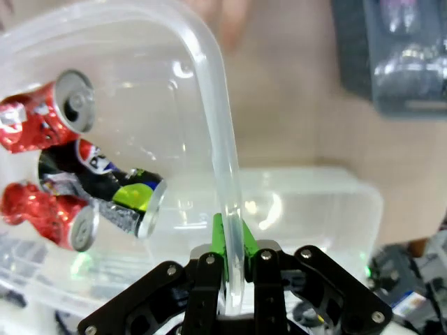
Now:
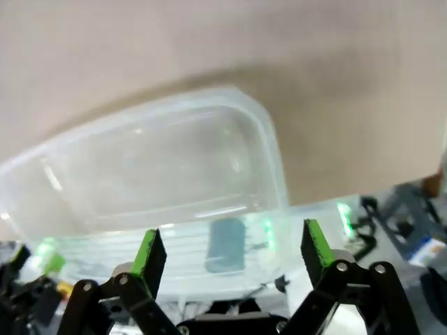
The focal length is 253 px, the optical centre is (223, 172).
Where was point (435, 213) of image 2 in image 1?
[417, 270]
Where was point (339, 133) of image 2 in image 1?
[386, 206]
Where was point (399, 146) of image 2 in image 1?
[416, 217]
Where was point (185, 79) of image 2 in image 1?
[315, 161]
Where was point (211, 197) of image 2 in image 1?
[300, 239]
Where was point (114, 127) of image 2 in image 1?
[252, 180]
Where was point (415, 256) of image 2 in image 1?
[397, 306]
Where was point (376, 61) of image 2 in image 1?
[416, 166]
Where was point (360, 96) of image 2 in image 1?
[403, 186]
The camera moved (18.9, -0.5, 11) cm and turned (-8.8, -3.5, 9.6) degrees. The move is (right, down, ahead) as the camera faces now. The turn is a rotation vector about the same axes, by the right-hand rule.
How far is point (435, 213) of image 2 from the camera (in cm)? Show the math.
In image 1: (417, 270)
Lens distortion: too large to triangulate
Estimated depth ≈ 116.8 cm
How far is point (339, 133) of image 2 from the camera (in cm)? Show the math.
In image 1: (386, 206)
Lens distortion: too large to triangulate
Estimated depth ≈ 25.7 cm
